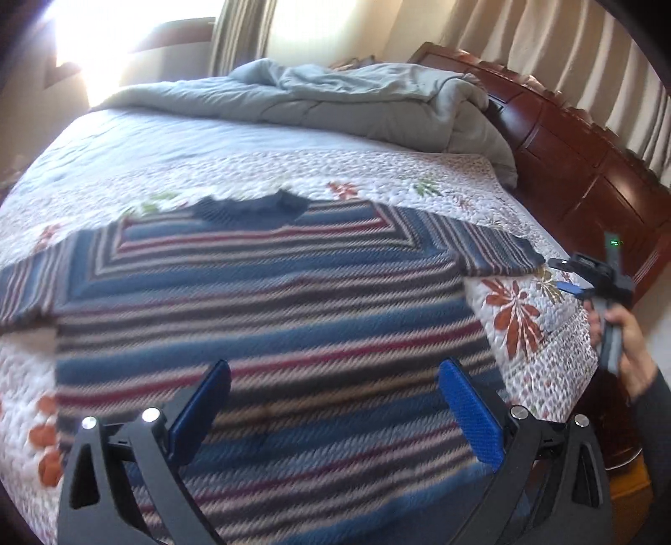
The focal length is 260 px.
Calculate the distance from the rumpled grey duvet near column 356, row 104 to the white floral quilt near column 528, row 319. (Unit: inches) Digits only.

29.4

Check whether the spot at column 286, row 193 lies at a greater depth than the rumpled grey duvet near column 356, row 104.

no

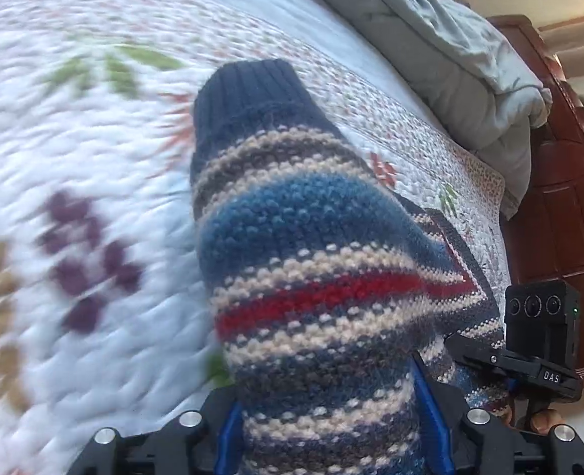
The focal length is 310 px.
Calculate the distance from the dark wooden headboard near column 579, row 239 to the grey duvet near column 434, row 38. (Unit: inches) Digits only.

34.1

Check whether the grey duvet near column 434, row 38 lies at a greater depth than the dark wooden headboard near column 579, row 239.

no

